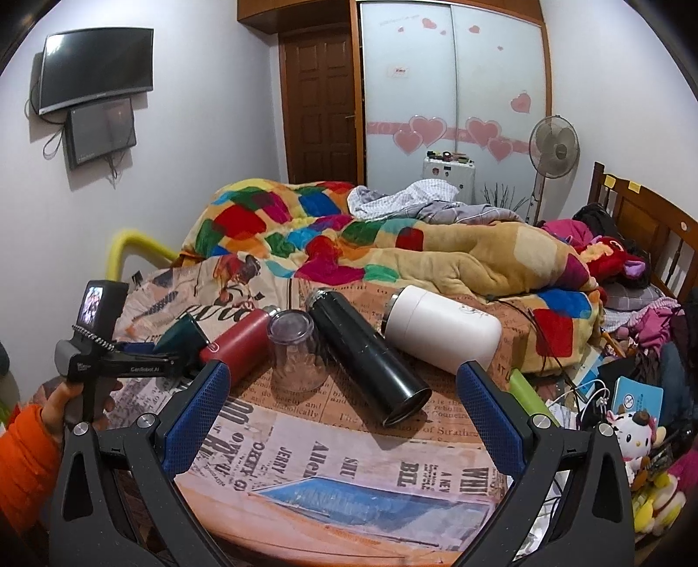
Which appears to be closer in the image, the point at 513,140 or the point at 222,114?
the point at 513,140

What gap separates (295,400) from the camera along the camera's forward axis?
0.988 ft

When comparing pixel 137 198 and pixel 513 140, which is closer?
pixel 137 198

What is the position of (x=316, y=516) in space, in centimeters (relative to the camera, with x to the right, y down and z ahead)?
(-2.3, 21.7, 18.8)

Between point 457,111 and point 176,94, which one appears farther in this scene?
point 457,111

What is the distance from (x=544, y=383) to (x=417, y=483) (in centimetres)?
43.2

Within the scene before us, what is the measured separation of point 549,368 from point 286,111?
2963 mm

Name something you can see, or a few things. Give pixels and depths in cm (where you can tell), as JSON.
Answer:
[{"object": "clear plastic tumbler", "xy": [296, 353]}, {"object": "black steel thermos", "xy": [366, 353], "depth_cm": 27.7}, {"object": "white cylindrical bottle", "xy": [440, 327], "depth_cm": 28.2}]

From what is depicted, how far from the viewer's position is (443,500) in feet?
0.62

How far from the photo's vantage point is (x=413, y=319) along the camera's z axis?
11.74 inches

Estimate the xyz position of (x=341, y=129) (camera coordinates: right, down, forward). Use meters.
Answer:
(0.009, -1.592, 2.365)

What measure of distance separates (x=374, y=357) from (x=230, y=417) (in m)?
0.19

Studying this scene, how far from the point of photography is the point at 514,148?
5.080 ft

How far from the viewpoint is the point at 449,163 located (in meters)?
1.52

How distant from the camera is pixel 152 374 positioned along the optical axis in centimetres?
22.7

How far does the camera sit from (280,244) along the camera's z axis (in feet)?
2.72

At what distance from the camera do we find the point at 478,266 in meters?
0.59

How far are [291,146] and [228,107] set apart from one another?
98.6cm
